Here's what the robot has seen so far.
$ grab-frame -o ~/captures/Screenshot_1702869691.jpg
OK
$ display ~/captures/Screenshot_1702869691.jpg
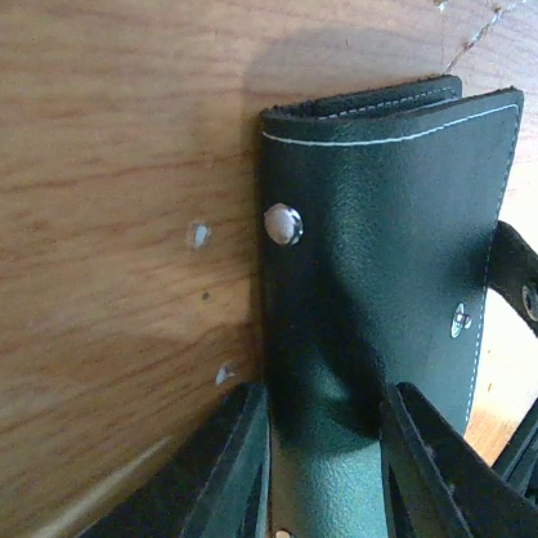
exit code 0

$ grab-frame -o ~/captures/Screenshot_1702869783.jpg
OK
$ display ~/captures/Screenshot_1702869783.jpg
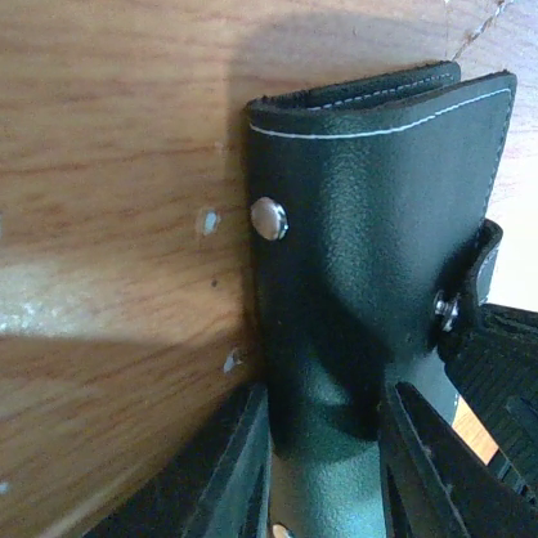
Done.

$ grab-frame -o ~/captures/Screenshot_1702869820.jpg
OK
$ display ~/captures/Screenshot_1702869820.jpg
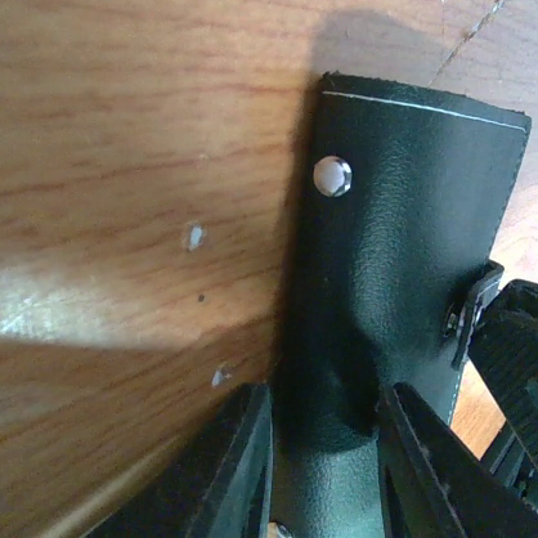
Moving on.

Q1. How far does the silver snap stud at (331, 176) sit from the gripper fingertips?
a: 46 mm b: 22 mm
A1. a

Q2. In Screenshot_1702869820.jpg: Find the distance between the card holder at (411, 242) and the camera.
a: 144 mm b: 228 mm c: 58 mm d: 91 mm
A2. d

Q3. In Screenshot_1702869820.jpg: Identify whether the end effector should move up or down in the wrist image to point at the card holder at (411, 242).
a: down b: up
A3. b

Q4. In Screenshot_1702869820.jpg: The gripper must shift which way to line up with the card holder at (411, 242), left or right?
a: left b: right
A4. b

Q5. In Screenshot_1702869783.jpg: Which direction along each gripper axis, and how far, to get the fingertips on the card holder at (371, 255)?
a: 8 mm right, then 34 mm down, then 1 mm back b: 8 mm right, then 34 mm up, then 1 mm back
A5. b

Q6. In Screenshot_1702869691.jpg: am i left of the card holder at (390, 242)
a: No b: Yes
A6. b

